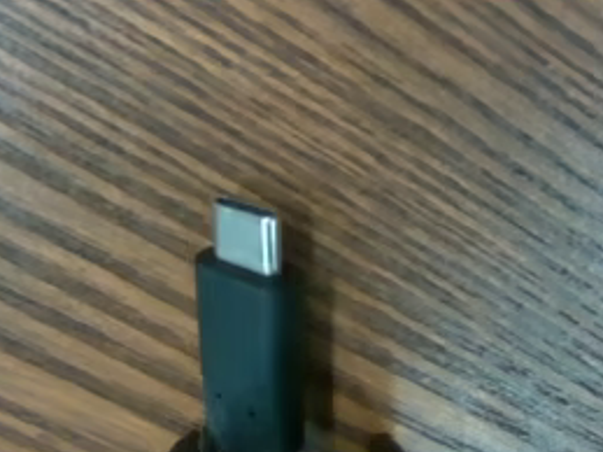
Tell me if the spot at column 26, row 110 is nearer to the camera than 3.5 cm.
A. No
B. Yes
A
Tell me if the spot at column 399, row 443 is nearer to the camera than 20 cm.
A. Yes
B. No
A
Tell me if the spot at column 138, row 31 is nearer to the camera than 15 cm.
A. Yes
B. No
A
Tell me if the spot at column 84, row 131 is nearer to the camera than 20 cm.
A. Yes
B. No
A
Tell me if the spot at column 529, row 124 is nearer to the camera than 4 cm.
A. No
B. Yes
A
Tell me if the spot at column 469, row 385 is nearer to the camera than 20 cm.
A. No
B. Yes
B
